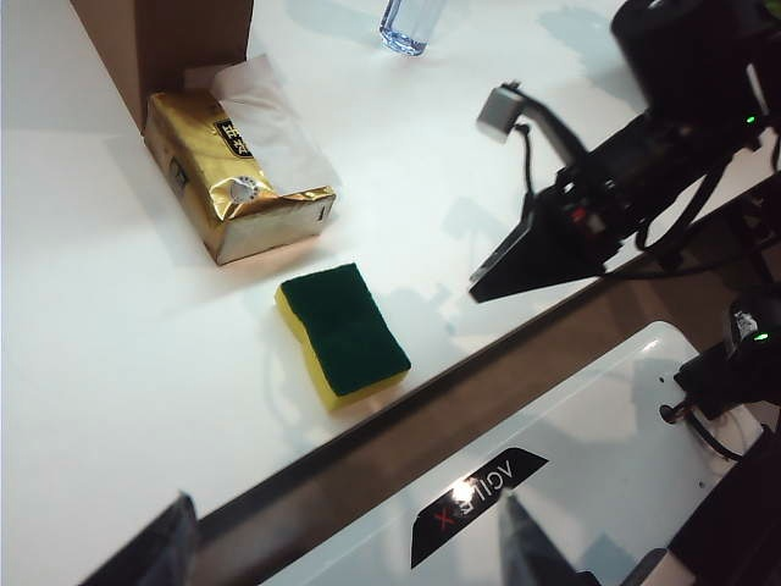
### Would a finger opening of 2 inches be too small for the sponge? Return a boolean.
true

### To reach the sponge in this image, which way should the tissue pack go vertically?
down

